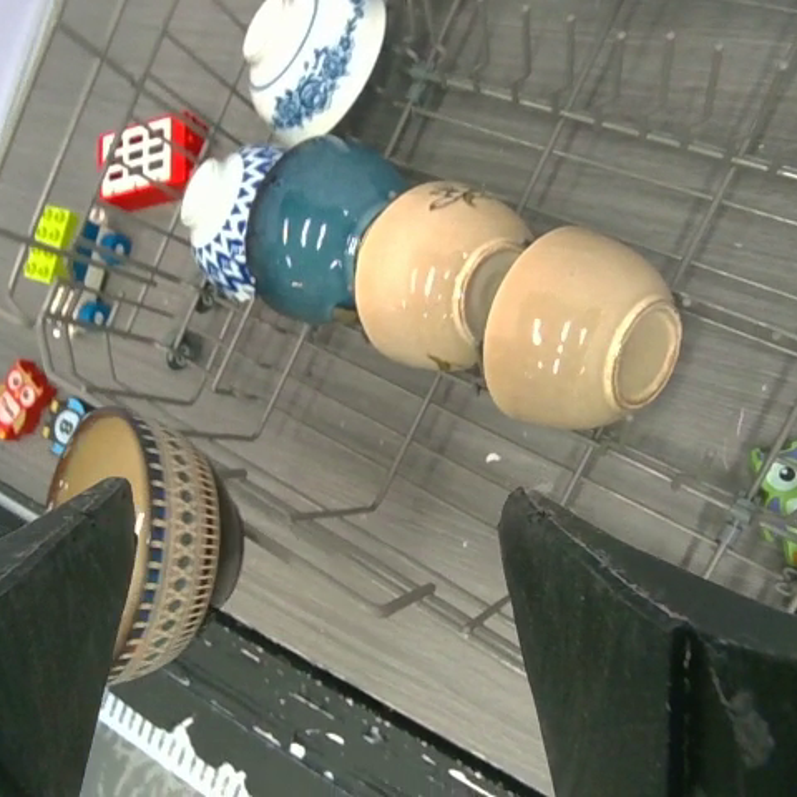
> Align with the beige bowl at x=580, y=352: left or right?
Right.
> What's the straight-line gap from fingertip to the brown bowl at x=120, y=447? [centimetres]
15.1 cm.
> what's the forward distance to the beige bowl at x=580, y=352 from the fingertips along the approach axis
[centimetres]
17.1 cm.
